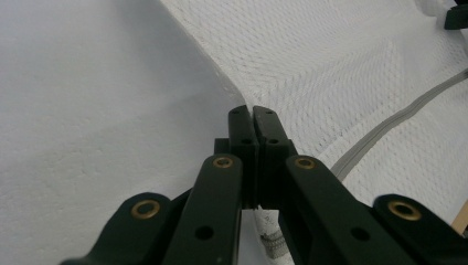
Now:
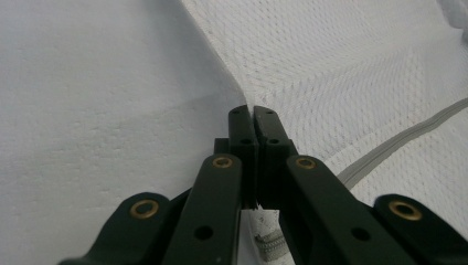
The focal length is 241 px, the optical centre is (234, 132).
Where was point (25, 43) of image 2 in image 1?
out of view
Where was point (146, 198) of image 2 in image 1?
on the gripper
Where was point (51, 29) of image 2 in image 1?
out of view
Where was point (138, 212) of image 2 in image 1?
on the gripper
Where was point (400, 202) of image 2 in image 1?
on the gripper
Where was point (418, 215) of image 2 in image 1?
on the gripper
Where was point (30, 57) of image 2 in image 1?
out of view
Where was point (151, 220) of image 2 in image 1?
on the gripper
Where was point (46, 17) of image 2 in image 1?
out of view
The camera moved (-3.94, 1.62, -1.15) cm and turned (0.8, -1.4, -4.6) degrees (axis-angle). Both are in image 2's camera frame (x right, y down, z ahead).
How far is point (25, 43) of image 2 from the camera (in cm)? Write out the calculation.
In image 1: out of view, so can't triangulate
Depth ≈ 10.0 cm
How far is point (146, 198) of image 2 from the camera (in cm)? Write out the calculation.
In image 1: it moves with the camera, so can't triangulate
Depth ≈ 6.4 cm
